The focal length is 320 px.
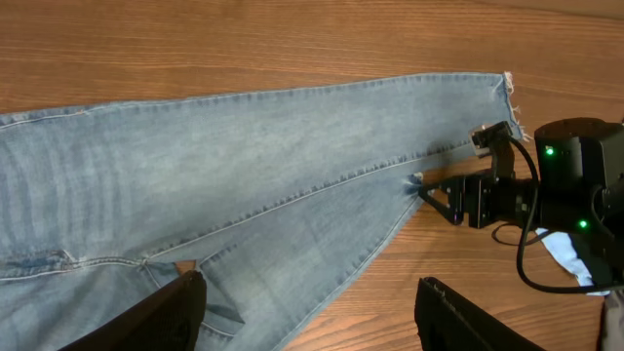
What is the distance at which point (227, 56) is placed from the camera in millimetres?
487

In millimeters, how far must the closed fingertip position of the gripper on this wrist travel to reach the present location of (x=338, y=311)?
408

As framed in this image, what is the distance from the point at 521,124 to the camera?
1.853ft

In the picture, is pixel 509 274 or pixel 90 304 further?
pixel 509 274

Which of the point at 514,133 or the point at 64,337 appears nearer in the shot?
the point at 64,337

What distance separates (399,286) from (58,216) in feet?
1.606

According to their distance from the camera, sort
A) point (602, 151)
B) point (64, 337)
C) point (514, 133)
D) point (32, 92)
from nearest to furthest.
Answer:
point (602, 151), point (64, 337), point (32, 92), point (514, 133)

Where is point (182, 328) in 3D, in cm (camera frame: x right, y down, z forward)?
(-3.3, 3.9, 8.1)

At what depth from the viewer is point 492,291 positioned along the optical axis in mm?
513

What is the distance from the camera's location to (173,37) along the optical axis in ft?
1.561

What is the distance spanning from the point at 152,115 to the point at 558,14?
76.2 centimetres

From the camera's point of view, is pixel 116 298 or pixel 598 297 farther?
pixel 598 297

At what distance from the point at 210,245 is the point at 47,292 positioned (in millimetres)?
208

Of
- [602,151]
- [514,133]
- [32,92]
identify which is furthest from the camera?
[514,133]

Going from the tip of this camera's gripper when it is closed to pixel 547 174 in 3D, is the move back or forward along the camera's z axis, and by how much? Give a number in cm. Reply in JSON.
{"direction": "forward", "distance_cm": 24.0}

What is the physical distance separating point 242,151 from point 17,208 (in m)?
0.299

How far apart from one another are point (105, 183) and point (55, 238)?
9.2 centimetres

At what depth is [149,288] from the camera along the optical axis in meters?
0.422

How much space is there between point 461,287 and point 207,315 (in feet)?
1.280

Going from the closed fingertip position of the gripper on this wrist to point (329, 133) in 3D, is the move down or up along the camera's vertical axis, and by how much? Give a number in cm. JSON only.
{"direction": "up", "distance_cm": 10.1}

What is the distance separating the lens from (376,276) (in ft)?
1.583

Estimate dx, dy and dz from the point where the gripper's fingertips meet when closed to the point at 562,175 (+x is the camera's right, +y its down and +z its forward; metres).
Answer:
(0.257, -0.035, 0.227)

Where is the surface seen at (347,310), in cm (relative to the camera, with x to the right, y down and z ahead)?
(5.1, 19.9, 46.8)

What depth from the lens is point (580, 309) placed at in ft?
1.762

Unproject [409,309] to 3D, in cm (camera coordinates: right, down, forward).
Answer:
(14.8, 20.5, 48.5)

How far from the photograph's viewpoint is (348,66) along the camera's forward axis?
1.705 feet

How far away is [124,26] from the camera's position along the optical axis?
46.5cm
